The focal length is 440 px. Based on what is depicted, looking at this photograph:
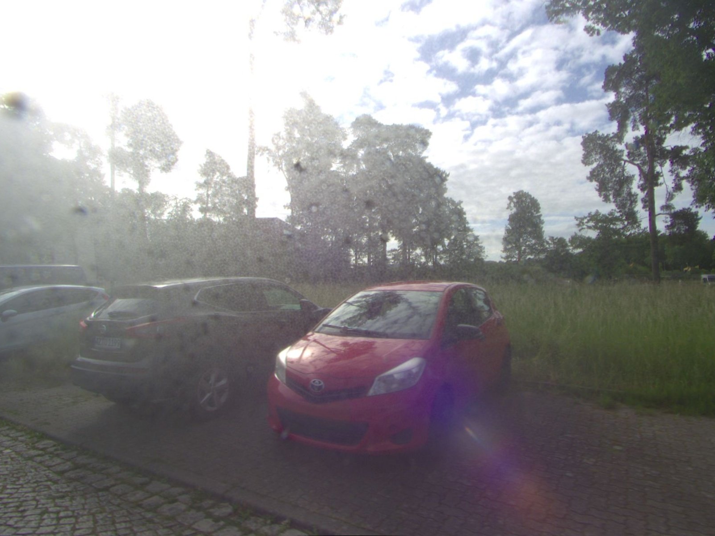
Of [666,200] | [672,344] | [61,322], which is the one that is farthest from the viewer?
[666,200]

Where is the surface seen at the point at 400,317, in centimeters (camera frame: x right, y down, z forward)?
(57, 64, 586)

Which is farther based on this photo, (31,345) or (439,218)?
(439,218)

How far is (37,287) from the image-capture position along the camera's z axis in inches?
367

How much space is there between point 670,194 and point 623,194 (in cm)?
381

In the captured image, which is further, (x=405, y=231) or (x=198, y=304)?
(x=405, y=231)

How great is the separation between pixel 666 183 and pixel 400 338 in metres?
43.4

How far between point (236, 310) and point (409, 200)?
1968 inches

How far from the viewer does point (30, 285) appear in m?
9.48

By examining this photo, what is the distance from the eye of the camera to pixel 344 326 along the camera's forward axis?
478 cm

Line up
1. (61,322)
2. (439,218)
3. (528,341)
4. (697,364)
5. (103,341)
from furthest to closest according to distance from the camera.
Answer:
(439,218) > (61,322) > (528,341) > (697,364) > (103,341)

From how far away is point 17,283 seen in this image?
949 cm

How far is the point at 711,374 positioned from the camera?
18.5 ft

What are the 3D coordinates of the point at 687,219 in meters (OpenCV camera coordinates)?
(26.16, -3.65, 35.38)

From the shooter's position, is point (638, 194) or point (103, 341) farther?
point (638, 194)

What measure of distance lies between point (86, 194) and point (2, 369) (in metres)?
70.3

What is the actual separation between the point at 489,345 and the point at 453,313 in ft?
3.39

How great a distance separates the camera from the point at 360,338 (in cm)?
428

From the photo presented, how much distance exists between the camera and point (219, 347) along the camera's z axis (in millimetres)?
4996

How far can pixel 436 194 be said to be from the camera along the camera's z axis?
5101 cm

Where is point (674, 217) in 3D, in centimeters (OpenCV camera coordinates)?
(2567, -394, 3606)

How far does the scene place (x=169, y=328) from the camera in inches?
181

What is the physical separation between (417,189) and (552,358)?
47.7 metres
